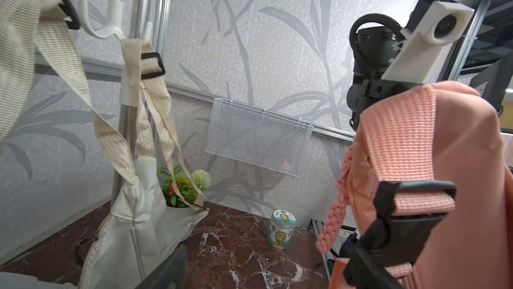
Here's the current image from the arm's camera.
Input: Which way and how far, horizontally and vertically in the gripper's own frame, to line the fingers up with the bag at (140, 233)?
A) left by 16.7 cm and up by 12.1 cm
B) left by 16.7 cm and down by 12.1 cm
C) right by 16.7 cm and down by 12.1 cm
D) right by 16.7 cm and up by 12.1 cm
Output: B
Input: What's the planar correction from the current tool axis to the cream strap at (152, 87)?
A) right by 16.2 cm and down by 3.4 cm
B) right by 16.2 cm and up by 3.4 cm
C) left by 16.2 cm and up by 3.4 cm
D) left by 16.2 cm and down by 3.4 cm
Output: C
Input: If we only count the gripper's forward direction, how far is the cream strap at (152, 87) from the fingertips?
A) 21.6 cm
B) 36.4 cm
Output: A
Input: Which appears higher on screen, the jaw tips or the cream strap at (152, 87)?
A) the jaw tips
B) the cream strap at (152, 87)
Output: B
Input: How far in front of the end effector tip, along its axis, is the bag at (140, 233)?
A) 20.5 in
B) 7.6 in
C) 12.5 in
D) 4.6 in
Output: D
